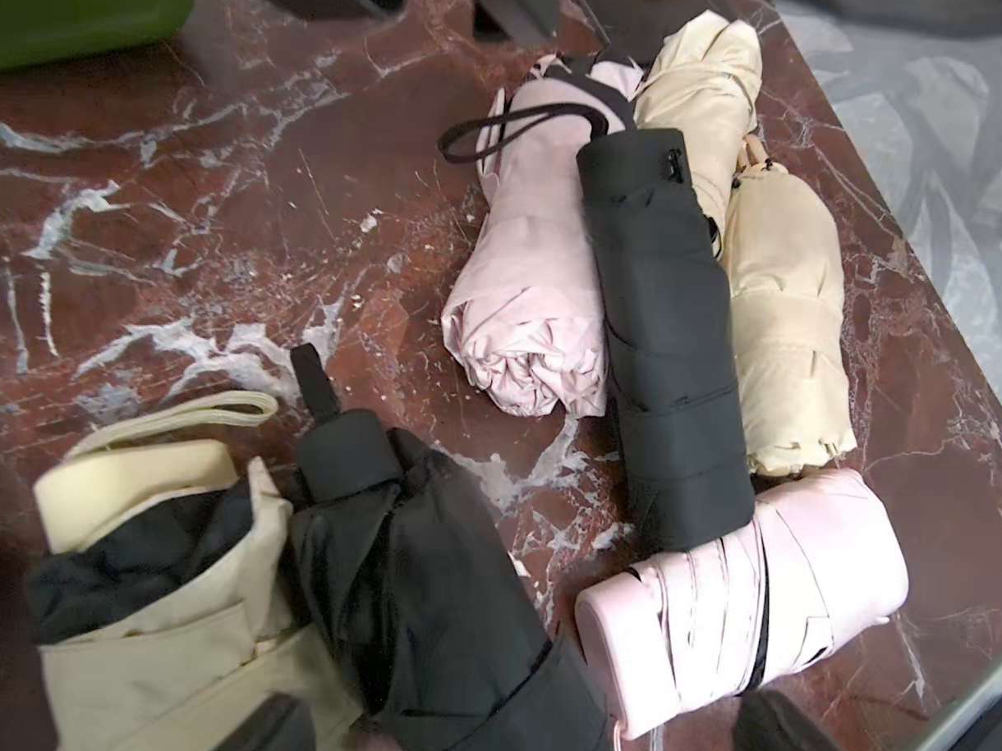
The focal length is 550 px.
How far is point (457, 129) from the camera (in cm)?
29.8
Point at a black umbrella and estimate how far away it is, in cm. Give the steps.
Position in the image: (480, 693)
Edge pixels: (363, 698), (528, 600)
Size in the image = sqrt((528 - 363)^2 + (698 - 600)^2) = 192 px
True size: about 5.4 cm
Depth = focal length * true size / size in the image = 550 * 5.4 / 192 = 15.5 cm
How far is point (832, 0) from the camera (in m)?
0.50
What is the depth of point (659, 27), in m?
0.40
